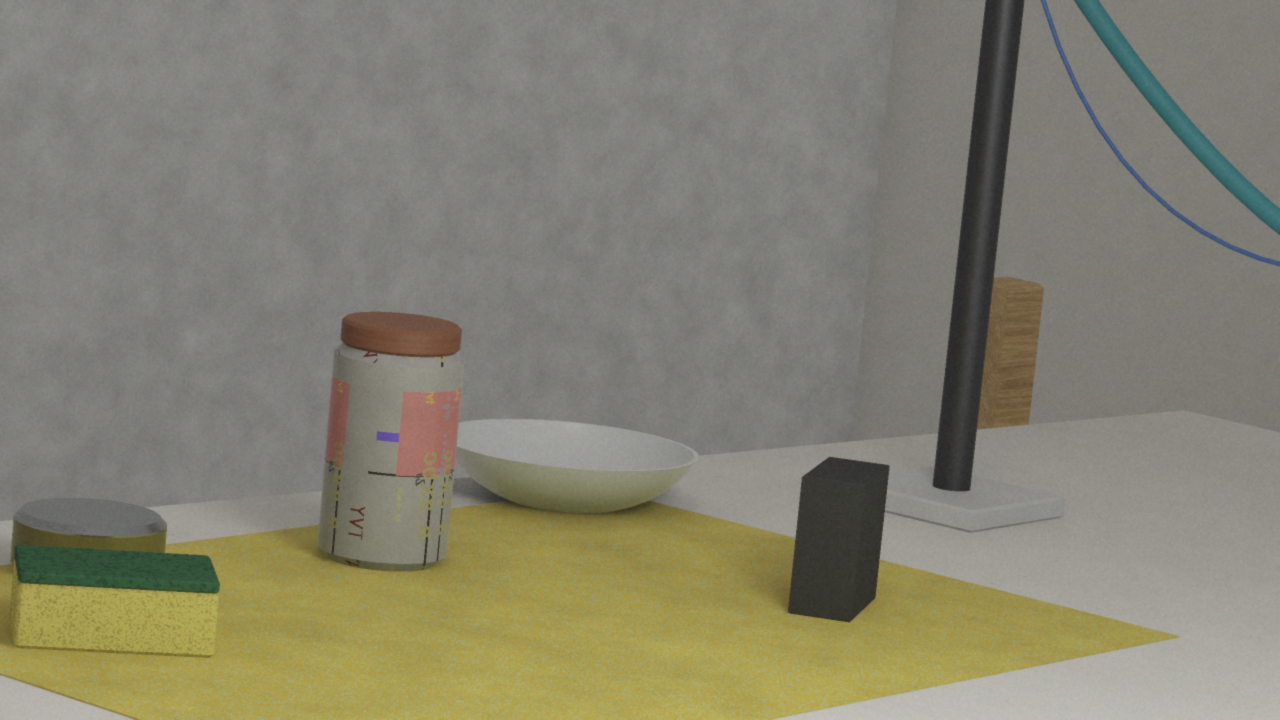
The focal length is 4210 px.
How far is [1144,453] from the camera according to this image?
3.088m

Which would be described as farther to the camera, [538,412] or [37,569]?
[538,412]

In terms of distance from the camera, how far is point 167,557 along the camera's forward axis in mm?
2218

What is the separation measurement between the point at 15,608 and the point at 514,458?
0.626 meters

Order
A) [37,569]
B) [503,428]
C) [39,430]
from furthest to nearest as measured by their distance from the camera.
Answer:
[39,430] > [503,428] > [37,569]

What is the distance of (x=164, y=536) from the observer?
233.6 centimetres

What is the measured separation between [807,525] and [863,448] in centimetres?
58.9

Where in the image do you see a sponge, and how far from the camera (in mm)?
(114, 601), 2161 mm

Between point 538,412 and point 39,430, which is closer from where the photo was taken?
point 39,430

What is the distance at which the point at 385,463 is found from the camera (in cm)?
241.2

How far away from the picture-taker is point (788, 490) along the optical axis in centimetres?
280.6

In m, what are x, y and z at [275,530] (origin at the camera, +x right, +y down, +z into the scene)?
(-0.218, 0.102, 2.511)

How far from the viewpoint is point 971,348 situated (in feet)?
9.068

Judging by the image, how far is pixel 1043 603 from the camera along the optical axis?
99.10 inches

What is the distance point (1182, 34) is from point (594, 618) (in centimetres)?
337.7

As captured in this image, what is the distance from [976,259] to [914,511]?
0.170 meters

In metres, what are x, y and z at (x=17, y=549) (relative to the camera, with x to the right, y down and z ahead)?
(-0.326, 0.099, 2.202)

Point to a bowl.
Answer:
[573,447]

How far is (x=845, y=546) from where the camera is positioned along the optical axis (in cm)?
240.6
